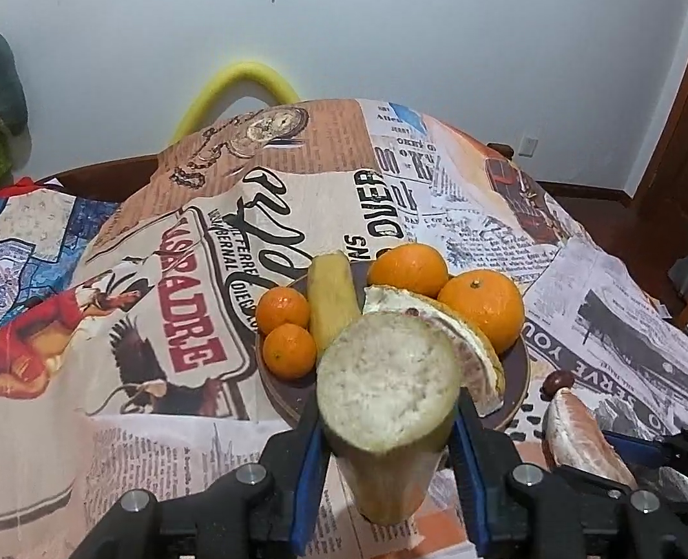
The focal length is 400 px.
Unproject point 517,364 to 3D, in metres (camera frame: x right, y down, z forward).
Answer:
(0.124, 0.061, 0.262)

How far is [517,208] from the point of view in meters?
0.51

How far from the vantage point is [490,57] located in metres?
1.35

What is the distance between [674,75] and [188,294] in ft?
8.07

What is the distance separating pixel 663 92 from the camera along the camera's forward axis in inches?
58.78

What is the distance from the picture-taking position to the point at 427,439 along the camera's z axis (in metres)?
0.09

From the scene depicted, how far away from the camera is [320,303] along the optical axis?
0.28 metres

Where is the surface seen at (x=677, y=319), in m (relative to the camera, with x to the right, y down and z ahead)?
(1.216, 0.134, 1.074)

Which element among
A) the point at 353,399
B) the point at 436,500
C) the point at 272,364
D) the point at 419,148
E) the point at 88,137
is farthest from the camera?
the point at 88,137

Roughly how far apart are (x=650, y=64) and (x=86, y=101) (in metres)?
2.59

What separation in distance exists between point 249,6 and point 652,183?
219.2cm

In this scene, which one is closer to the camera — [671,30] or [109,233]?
[109,233]

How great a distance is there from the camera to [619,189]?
197.9 centimetres

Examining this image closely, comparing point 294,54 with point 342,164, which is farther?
point 294,54

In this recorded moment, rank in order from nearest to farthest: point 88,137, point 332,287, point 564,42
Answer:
point 332,287, point 88,137, point 564,42

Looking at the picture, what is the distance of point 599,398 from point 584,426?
61 millimetres

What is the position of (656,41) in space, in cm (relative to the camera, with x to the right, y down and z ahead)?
(155.0, -128.6, 129.8)

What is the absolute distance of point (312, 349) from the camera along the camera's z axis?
247 millimetres

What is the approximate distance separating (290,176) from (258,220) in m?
0.10

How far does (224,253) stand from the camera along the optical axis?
1.160 feet

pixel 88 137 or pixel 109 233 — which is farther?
pixel 88 137

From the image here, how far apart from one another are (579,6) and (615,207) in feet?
4.03

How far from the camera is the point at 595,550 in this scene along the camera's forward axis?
0.05m
